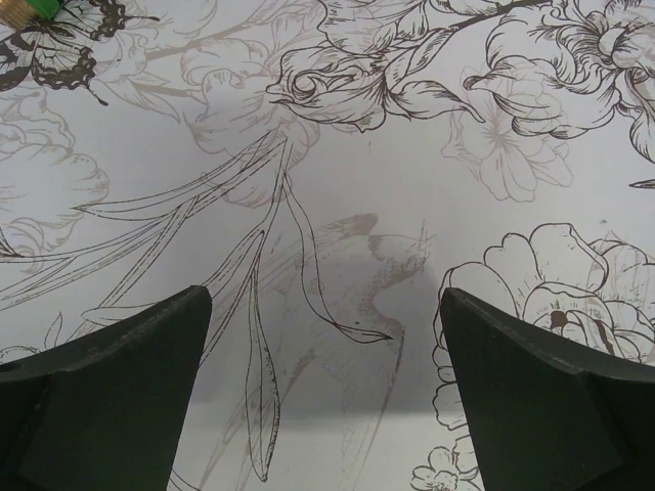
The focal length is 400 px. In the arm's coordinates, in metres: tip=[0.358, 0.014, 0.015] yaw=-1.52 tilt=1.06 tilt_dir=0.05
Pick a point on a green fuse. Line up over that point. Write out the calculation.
Green fuse: pixel (18, 15)
Going straight down, the gripper lands at: (312, 296)
Gap right in the image ≈ -0.123 m
Gap up in the image ≈ 0.116 m
Image right, in the arm's axes = (cos(yaw), sin(yaw)) = (cos(-1.52), sin(-1.52)) = (0.051, -0.999)
Image up, in the arm's axes = (-sin(yaw), cos(yaw)) = (0.999, 0.051)
Move = gap right * image right + gap up * image up = -0.123 * (0.051, -0.999) + 0.116 * (0.999, 0.051) = (0.110, 0.129) m
New position = tip + move = (0.358, 0.014) + (0.110, 0.129) = (0.468, 0.143) m
Length of the move = sqrt(0.110^2 + 0.129^2) = 0.170 m
Lined up to begin with (within 0.02 m)? 0.170 >= 0.02, so no
